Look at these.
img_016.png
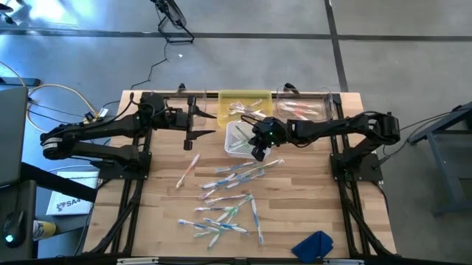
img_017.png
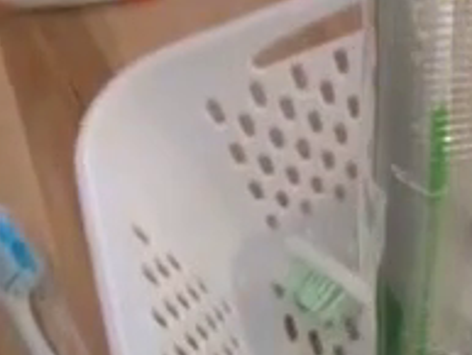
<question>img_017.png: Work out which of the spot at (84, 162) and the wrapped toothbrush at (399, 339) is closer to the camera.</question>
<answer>The wrapped toothbrush at (399, 339)</answer>
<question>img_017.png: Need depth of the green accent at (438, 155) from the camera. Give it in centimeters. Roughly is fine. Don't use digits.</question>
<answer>Nine centimetres</answer>
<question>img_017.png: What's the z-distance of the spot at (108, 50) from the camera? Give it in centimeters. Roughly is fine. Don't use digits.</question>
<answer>Thirty-one centimetres</answer>
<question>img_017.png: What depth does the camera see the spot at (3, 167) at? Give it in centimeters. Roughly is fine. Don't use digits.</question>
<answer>Twenty-nine centimetres</answer>
